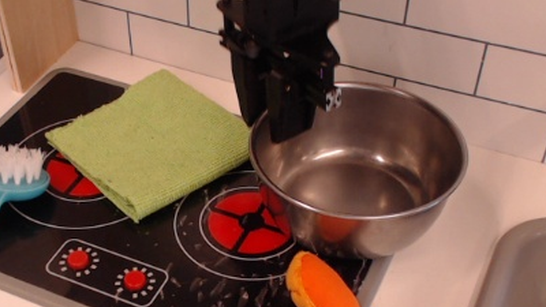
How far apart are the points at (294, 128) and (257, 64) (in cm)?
4.2
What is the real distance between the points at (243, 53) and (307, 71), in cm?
4.2
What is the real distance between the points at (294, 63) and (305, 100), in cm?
3.4
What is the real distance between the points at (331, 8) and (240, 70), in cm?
6.2
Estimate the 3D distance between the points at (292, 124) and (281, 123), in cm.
1.4
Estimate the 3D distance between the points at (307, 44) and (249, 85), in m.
0.058
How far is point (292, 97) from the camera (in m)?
0.453
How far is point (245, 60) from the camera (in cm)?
47.2
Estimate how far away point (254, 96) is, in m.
0.490
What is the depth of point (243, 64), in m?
0.473
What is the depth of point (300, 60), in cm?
44.4
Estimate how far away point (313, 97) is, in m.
0.442
